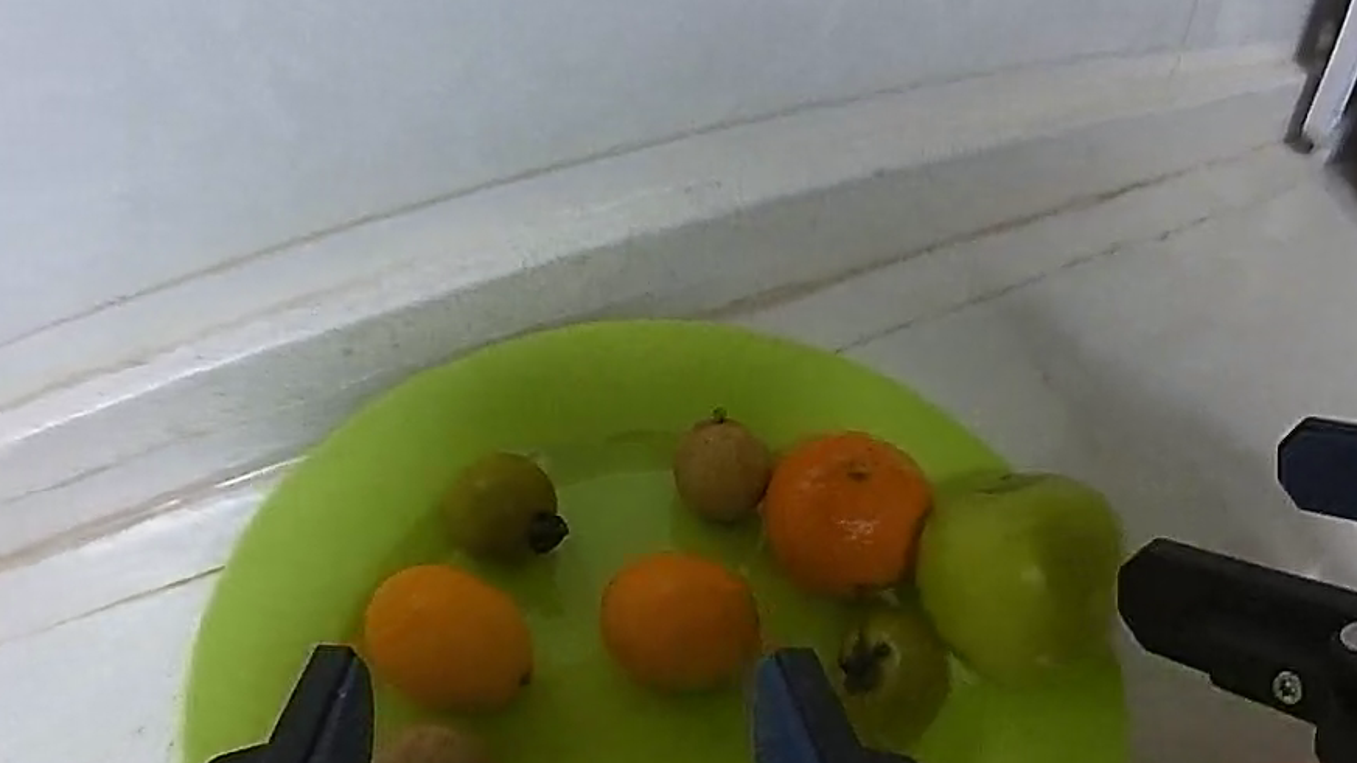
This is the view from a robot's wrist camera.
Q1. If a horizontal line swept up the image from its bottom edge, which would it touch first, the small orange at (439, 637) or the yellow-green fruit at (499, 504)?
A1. the small orange

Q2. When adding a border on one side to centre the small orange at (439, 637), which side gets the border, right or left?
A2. left

